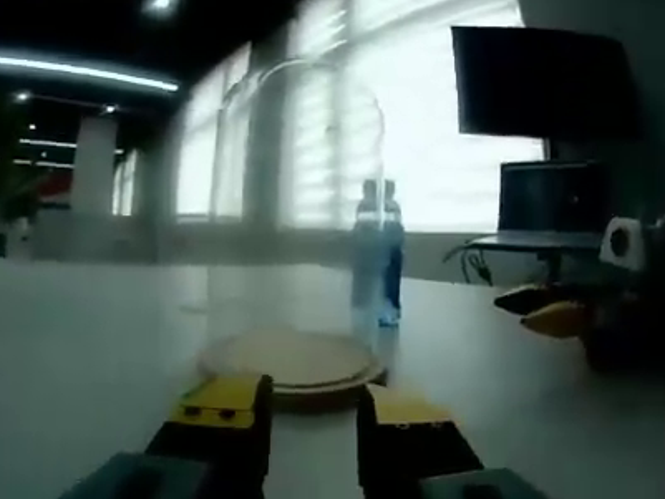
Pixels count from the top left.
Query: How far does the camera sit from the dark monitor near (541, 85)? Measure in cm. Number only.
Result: 84.2
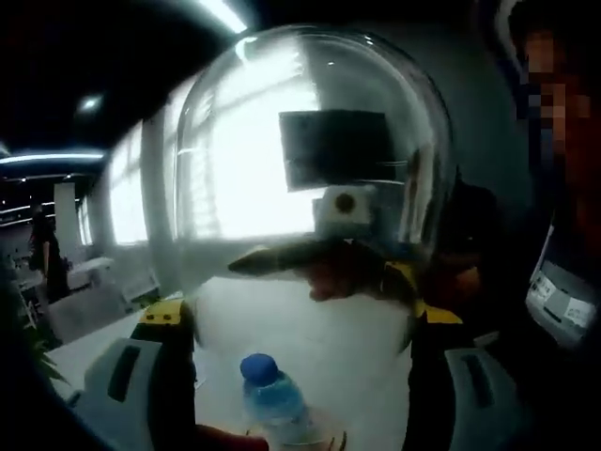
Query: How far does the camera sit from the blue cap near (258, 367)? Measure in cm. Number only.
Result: 15.7
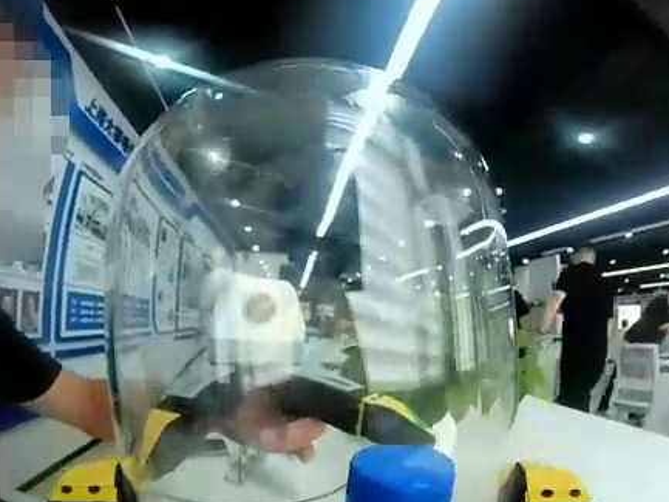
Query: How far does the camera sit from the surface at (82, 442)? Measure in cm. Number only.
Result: 142.0
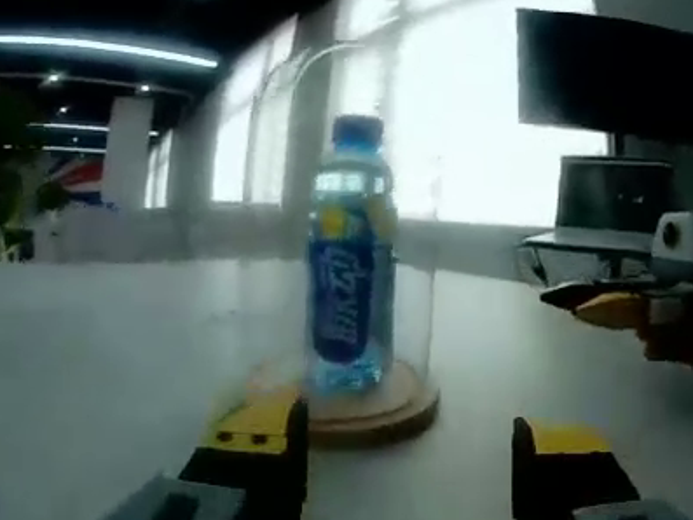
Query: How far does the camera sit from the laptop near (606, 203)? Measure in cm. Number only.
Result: 86.0
